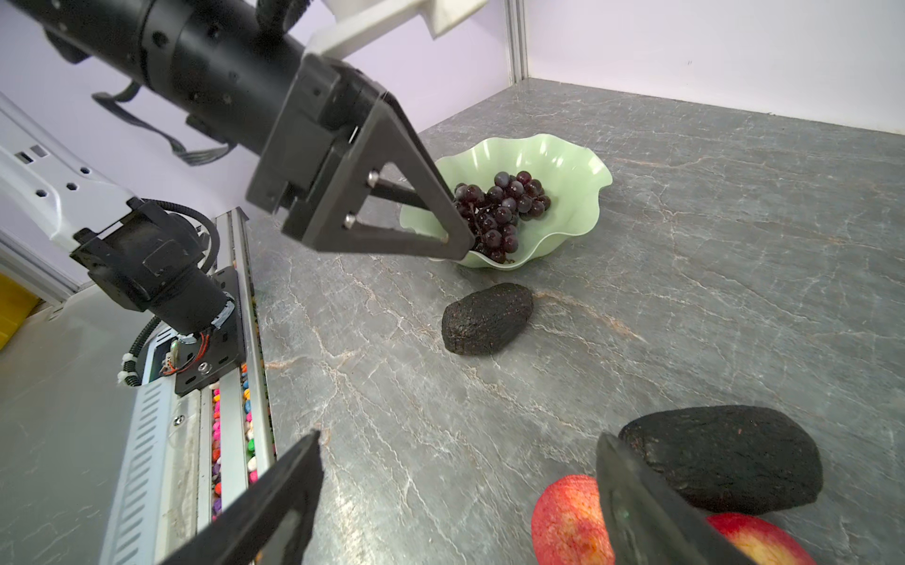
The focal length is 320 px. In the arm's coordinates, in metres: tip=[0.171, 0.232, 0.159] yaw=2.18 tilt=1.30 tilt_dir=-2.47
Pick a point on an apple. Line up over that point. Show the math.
Apple: pixel (570, 536)
Going straight down, the gripper lands at: (510, 547)
Gap right in the image ≈ 0.034 m
Gap up in the image ≈ -0.004 m
Image right, in the arm's axes = (cos(yaw), sin(yaw)) = (cos(2.18), sin(2.18)) = (-0.572, 0.820)
Image up, in the arm's axes = (-sin(yaw), cos(yaw)) = (-0.820, -0.572)
Move = gap right × image right + gap up × image up = 0.034 × (-0.572, 0.820) + (-0.004) × (-0.820, -0.572) = (-0.016, 0.030) m
New position = tip + move = (0.171, 0.232) + (-0.016, 0.030) = (0.155, 0.262) m
Distance to move = √((-0.016)² + 0.030²) = 0.034 m
Lined up before moving (within 0.02 m)? 0.034 ≥ 0.02, so no
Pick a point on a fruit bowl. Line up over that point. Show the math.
Fruit bowl: pixel (573, 173)
Going straight down, the gripper lands at: (510, 547)
Gap right in the image ≈ 0.121 m
Gap up in the image ≈ 0.308 m
Image right, in the arm's axes = (cos(yaw), sin(yaw)) = (cos(2.18), sin(2.18)) = (-0.572, 0.820)
Image up, in the arm's axes = (-sin(yaw), cos(yaw)) = (-0.820, -0.572)
Move = gap right × image right + gap up × image up = 0.121 × (-0.572, 0.820) + 0.308 × (-0.820, -0.572) = (-0.322, -0.077) m
New position = tip + move = (0.171, 0.232) + (-0.322, -0.077) = (-0.151, 0.155) m
Distance to move = √((-0.322)² + (-0.077)²) = 0.331 m
Lined up before moving (within 0.02 m)? 0.331 ≥ 0.02, so no
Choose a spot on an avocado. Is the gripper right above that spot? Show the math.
Avocado: pixel (485, 320)
Going straight down, the gripper lands at: (510, 547)
Gap right in the image ≈ 0.003 m
Gap up in the image ≈ 0.131 m
Image right, in the arm's axes = (cos(yaw), sin(yaw)) = (cos(2.18), sin(2.18)) = (-0.572, 0.820)
Image up, in the arm's axes = (-sin(yaw), cos(yaw)) = (-0.820, -0.572)
Move = gap right × image right + gap up × image up = 0.003 × (-0.572, 0.820) + 0.131 × (-0.820, -0.572) = (-0.109, -0.072) m
New position = tip + move = (0.171, 0.232) + (-0.109, -0.072) = (0.062, 0.160) m
Distance to move = √((-0.109)² + (-0.072)²) = 0.131 m
Lined up (within 0.02 m)? 0.131 ≥ 0.02, so no
